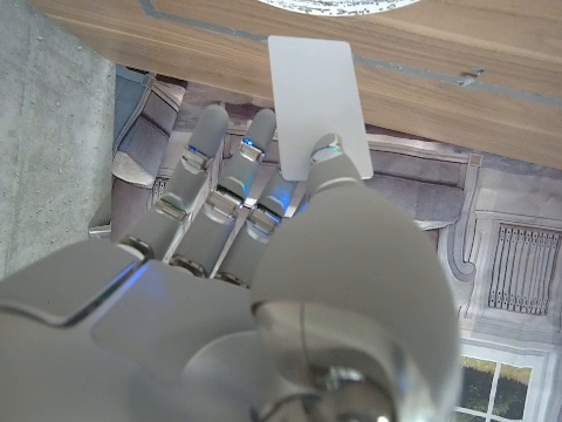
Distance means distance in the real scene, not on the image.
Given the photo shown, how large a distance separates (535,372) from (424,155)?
0.540 metres

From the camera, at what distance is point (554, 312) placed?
2.050 ft

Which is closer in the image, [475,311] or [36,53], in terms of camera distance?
[36,53]

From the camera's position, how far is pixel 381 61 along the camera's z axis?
1.127 feet

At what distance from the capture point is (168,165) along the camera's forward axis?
63.7cm

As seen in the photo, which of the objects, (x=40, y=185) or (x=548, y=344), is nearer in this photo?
(x=40, y=185)

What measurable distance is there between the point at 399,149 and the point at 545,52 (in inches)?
13.43

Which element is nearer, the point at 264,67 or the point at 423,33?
the point at 423,33

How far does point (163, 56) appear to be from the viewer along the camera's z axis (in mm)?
494

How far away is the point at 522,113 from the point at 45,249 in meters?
0.893

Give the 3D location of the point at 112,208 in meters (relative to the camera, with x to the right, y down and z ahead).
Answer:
(-0.418, -0.006, 0.627)

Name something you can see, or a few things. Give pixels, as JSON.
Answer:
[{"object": "card", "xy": [317, 106]}]

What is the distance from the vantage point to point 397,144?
60.6 cm

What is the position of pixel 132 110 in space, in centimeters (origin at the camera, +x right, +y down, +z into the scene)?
(-35.1, -21.8, 60.6)

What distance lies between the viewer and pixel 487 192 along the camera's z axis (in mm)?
622

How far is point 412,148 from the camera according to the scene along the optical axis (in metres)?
0.610

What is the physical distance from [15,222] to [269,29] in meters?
0.546

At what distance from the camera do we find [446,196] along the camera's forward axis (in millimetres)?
621
